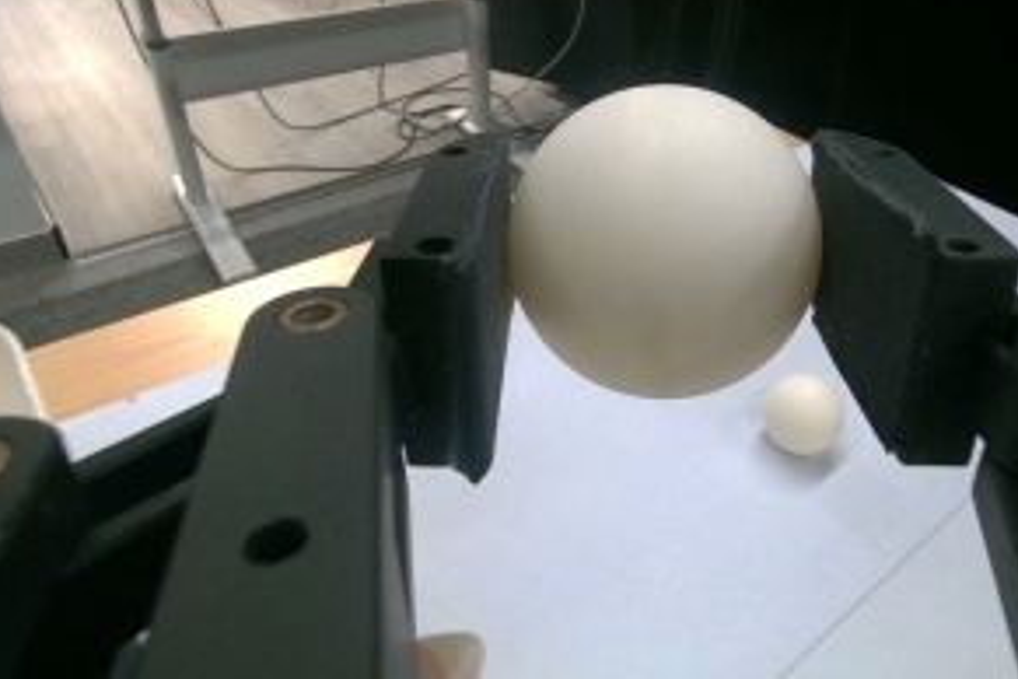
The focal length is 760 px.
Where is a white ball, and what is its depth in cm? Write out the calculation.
Pixel: (806, 407)
Edge pixels: (802, 376), (802, 453)
Size in the image = 453 - 376 = 77 px
True size ≈ 3.7 cm
Depth = focal length × true size / size in the image = 760 × 3.7 / 77 = 36.5 cm
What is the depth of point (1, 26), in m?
2.855
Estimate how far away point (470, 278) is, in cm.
8.1
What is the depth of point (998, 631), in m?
0.310
